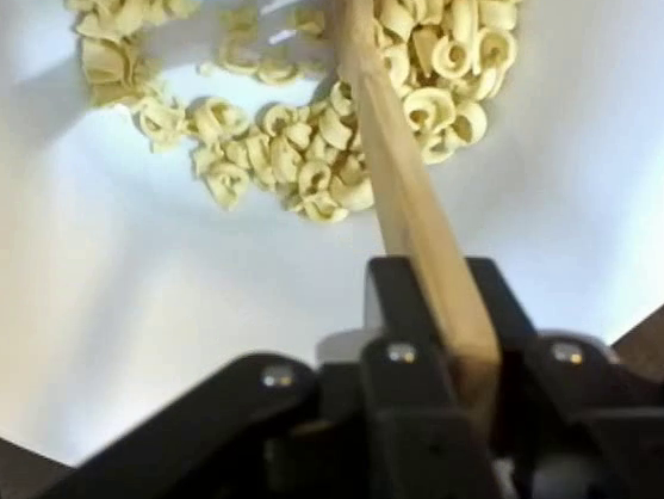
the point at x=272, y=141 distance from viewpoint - 11.7 in
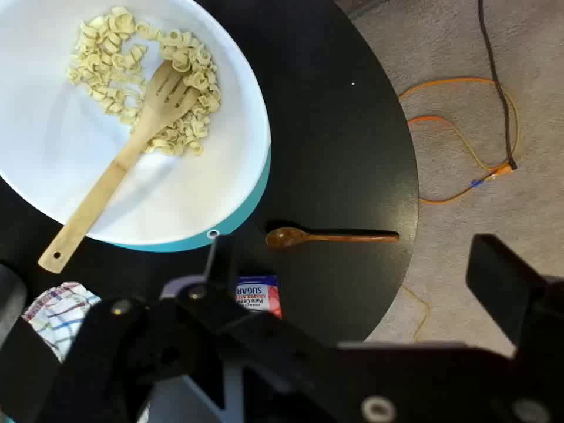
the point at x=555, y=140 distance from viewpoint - 61.0 in
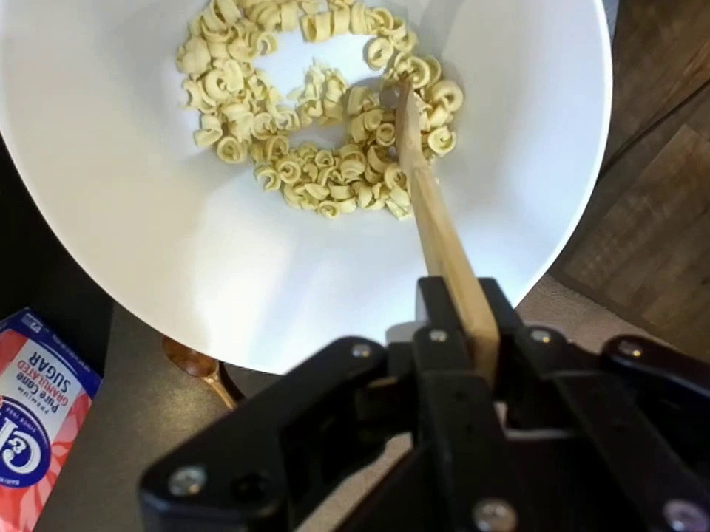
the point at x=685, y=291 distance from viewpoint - 56.9 in
